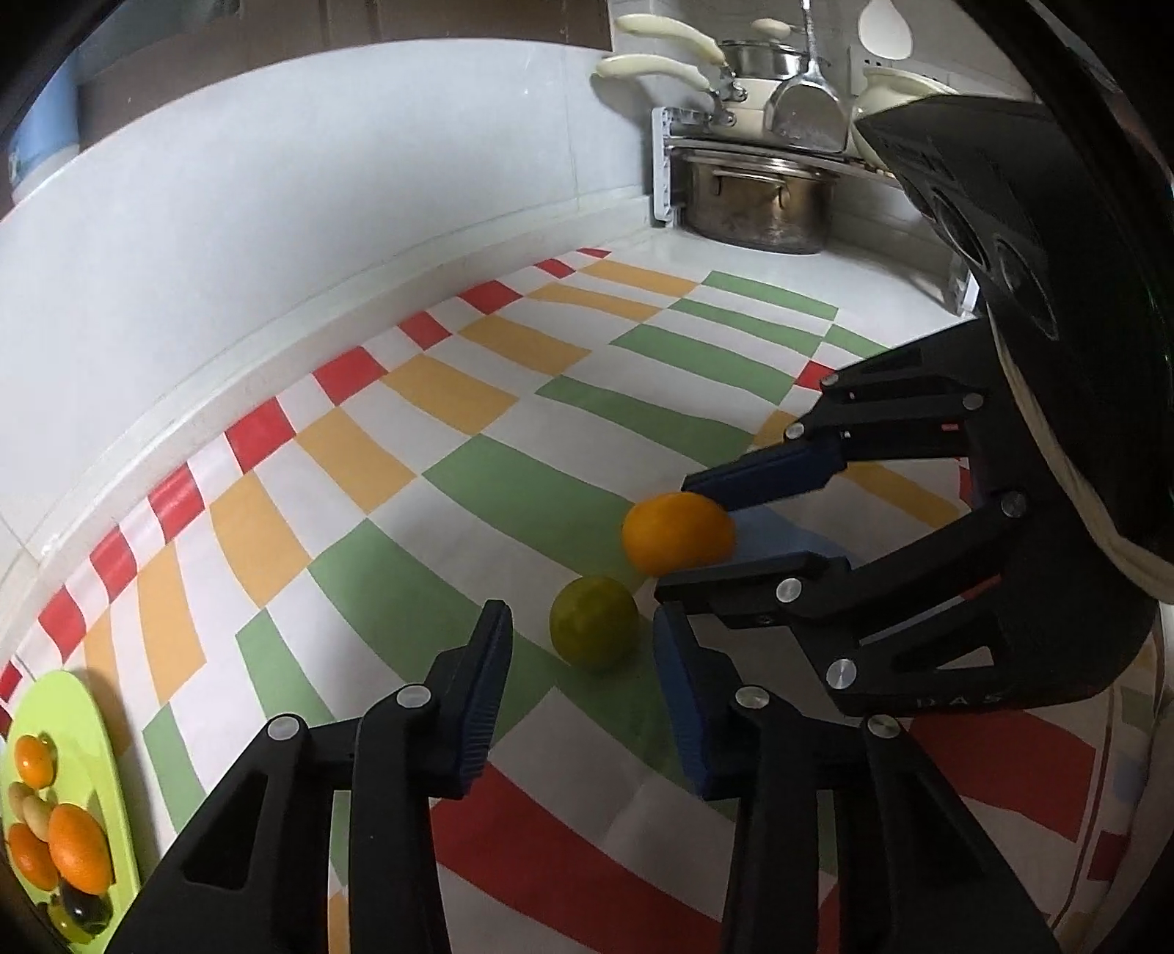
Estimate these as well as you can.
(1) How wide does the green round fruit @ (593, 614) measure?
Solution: around 26 mm
